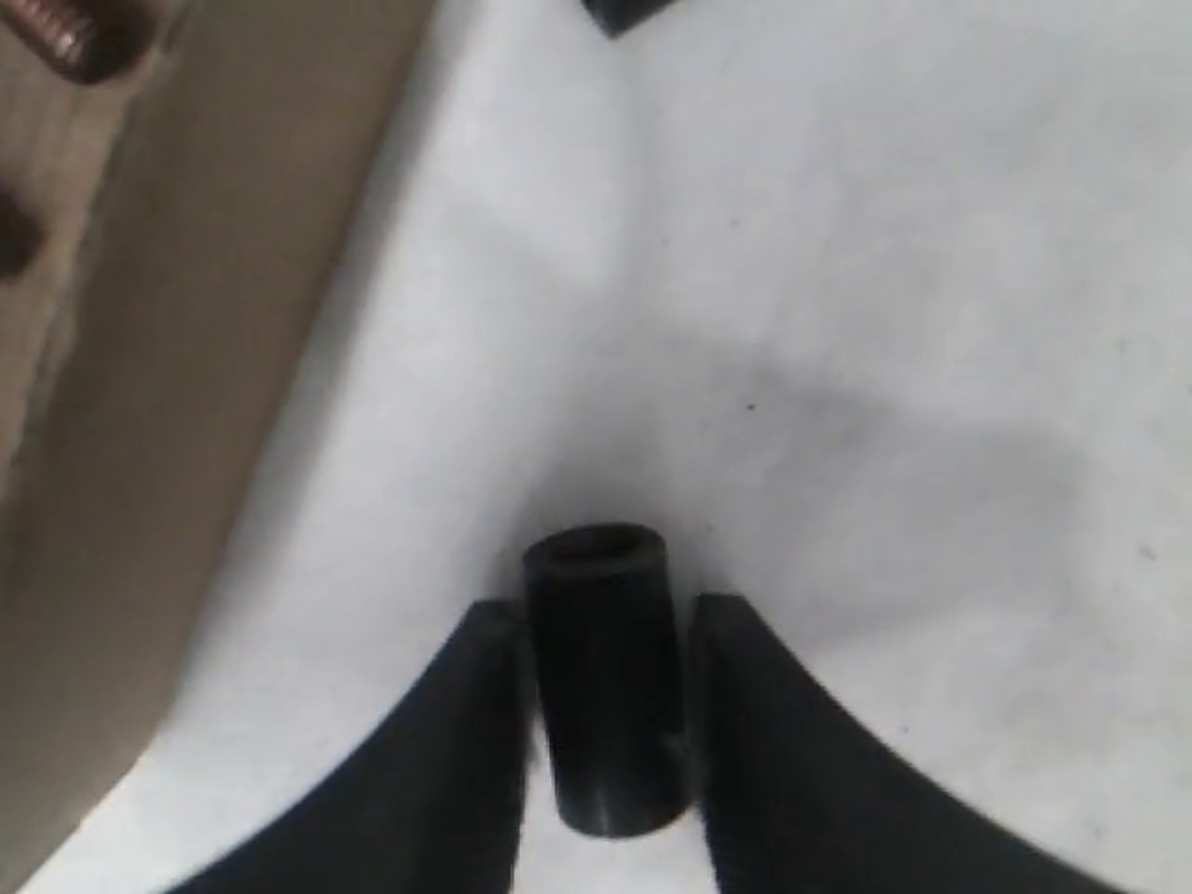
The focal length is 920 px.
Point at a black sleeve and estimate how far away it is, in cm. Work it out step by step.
Position in the image: (596, 691)
Endpoints: (588, 525), (630, 837)
Size in the image = √((630 − 588)² + (837 − 525)²) = 315 px
Real size ≈ 3.7 cm
Depth = focal length × real size ÷ size in the image = 920 × 3.7 ÷ 315 = 10.8 cm
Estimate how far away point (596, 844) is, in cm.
13.2
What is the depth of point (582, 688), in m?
0.11
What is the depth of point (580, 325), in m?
0.12
